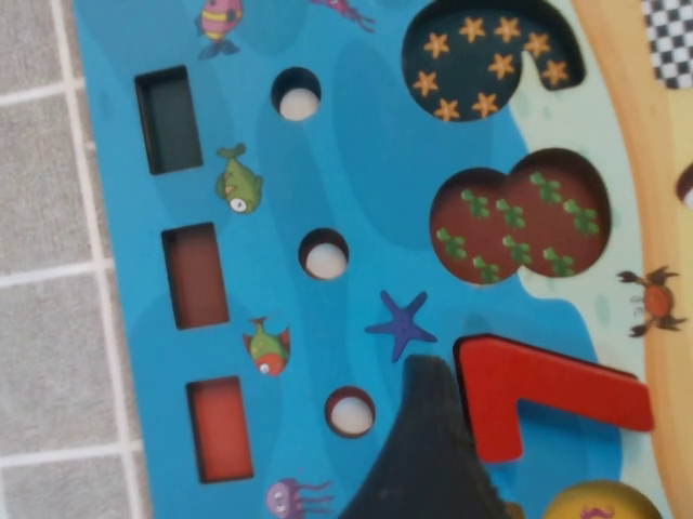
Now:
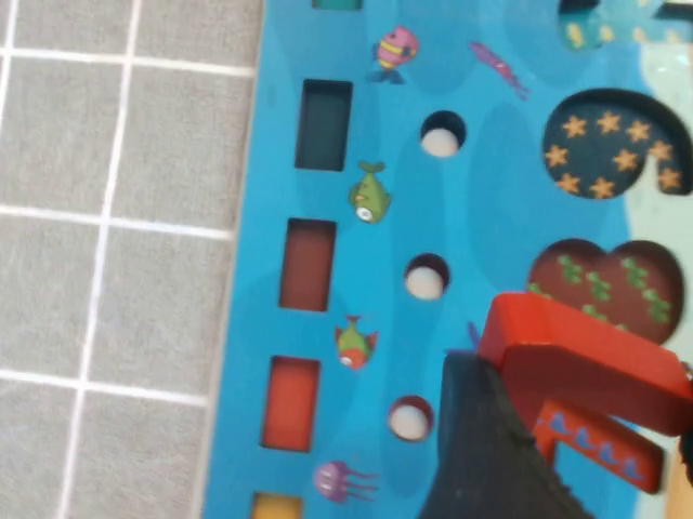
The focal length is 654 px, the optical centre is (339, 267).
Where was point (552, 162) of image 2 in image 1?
[424, 91]
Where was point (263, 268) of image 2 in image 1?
[150, 295]
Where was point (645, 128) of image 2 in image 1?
[514, 23]
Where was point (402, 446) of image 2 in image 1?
[349, 443]
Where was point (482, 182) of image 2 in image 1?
[353, 135]
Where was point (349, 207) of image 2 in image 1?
[220, 202]
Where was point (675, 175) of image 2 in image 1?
[560, 66]
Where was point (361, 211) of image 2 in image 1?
[234, 203]
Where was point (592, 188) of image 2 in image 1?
[475, 107]
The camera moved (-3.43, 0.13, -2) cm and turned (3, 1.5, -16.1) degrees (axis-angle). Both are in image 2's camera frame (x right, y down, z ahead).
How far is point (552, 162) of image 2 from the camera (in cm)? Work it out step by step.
In image 1: (424, 91)
Lens distortion: small
With the camera's turn undone = (424, 91) rotated by (-3, -1.5, 16.1) degrees = (446, 155)
Shift in x = 446 - 552 = -106 px
Pixels from centre = 446 - 339 = 107 px
Depth = (focal length * move right - pixels from centre * move ahead) / shift = (654 * (-3.43) - 107 * (-2)) / (-106) = (-2243.22 - (-214)) / (-106) = -2029.22 / (-106) = 19.1 cm
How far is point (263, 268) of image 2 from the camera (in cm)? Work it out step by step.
In image 1: (150, 295)
Lens distortion: small
With the camera's turn undone = (150, 295) rotated by (-3, -1.5, 16.1) degrees = (126, 273)
Shift in x = 126 - 263 = -137 px
Pixels from centre = 126 - 339 = -213 px
Depth = (focal length * move right - pixels from centre * move ahead) / shift = (654 * (-3.43) - (-213) * (-2)) / (-137) = (-2243.22 - 426) / (-137) = -2669.22 / (-137) = 19.5 cm
